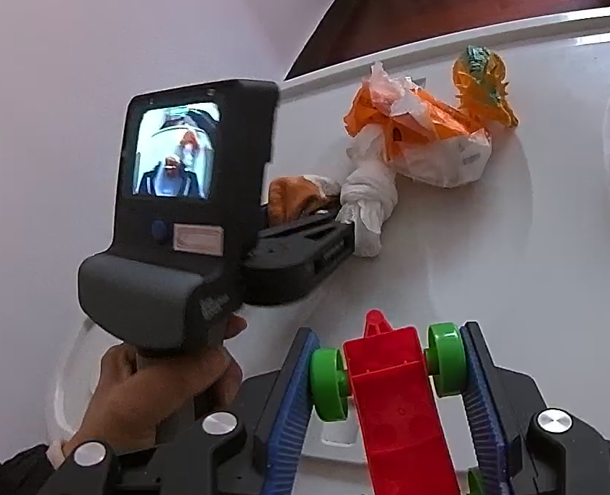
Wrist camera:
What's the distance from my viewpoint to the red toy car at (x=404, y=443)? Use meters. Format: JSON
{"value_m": 0.095}
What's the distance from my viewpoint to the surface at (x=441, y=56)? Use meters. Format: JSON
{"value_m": 0.382}
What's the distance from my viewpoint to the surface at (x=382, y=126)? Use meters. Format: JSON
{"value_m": 0.283}
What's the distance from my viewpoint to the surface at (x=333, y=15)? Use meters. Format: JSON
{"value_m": 1.467}
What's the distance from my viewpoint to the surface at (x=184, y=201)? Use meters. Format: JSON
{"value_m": 0.185}
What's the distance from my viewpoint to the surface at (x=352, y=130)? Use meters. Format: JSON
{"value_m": 0.312}
